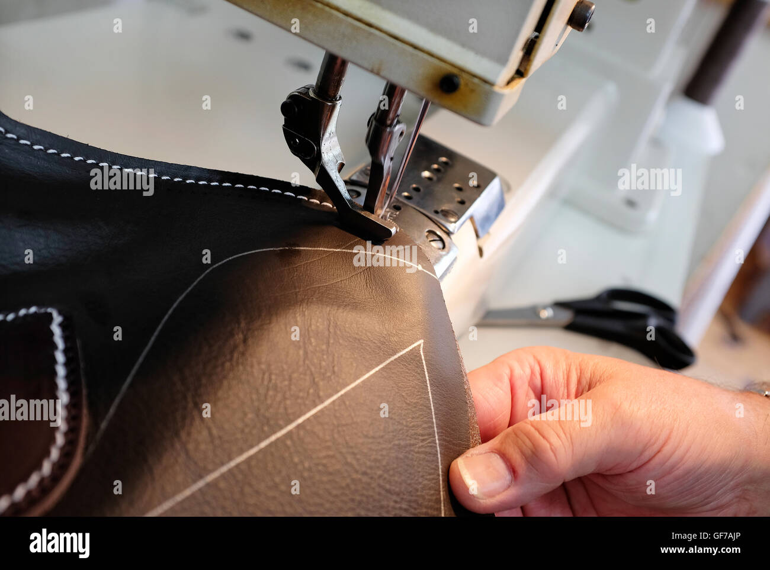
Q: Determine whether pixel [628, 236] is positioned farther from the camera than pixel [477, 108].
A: yes
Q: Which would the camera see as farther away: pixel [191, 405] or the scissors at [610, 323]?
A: the scissors at [610, 323]
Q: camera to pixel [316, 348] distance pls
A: approx. 462 millimetres
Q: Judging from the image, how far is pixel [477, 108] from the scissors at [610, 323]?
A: approx. 345 millimetres
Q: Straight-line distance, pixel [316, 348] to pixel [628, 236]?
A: approx. 569 millimetres
